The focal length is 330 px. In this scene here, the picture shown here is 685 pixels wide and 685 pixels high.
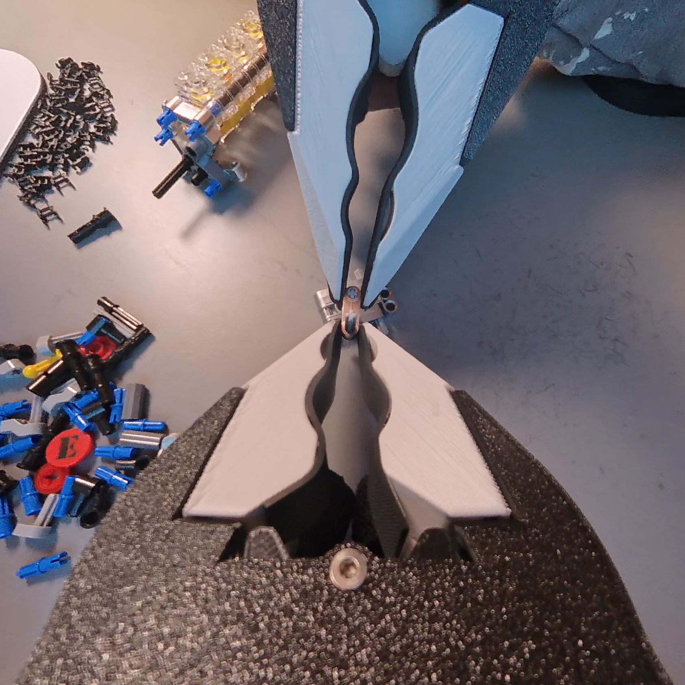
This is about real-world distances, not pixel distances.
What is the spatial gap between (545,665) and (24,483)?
183mm

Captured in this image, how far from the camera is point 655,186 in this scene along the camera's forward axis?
0.226 metres

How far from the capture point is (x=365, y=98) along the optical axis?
0.418 ft

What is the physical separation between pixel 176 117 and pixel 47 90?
11.1cm

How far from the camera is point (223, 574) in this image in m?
0.050

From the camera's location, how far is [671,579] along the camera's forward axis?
140 mm

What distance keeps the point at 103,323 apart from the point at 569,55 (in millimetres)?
301

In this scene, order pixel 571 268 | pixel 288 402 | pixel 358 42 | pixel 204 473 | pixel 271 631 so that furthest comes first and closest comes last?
1. pixel 571 268
2. pixel 358 42
3. pixel 288 402
4. pixel 204 473
5. pixel 271 631

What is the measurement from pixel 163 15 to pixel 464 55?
248 mm

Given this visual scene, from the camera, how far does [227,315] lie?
17.2 centimetres

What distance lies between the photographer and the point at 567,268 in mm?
198

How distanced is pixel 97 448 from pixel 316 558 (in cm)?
10.5

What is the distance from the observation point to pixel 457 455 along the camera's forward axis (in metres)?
0.074

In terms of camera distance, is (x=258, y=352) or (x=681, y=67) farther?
(x=681, y=67)

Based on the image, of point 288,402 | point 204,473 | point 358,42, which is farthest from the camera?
point 358,42

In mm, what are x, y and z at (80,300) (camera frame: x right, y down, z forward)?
(-130, -19, 169)

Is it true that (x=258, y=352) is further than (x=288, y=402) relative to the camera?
Yes

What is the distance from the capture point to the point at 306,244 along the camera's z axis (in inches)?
7.51

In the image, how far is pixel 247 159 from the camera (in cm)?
20.8

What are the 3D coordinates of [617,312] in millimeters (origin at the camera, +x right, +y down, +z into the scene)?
(163, -17, 189)

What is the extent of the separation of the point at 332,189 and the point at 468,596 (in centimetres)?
12.6

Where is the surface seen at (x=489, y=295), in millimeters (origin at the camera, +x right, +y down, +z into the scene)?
(85, -26, 187)

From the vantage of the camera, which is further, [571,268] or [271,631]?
[571,268]
